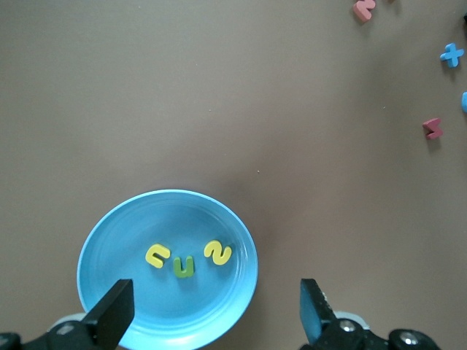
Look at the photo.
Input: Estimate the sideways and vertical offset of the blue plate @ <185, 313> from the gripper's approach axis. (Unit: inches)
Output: left 2.0 in; down 4.7 in
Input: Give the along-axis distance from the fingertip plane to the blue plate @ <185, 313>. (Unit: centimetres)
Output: 17.0 cm
